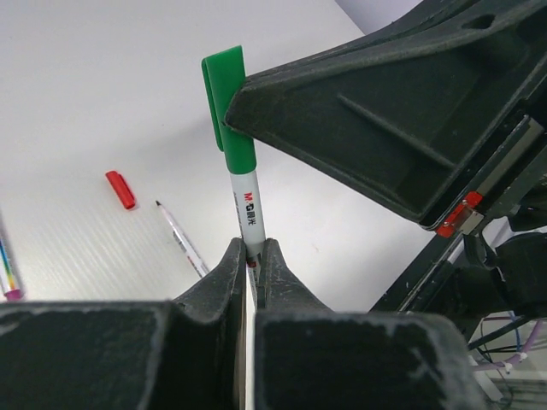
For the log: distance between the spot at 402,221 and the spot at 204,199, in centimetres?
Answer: The distance is about 28.0cm.
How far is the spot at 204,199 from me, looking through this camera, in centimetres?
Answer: It's roughly 37.1cm from the lens.
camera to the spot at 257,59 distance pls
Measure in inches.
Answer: Its depth is about 19.5in.
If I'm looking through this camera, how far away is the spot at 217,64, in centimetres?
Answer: 9.7cm.
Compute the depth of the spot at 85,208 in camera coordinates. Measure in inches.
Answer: Depth: 12.6in.
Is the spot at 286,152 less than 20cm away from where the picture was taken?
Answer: yes
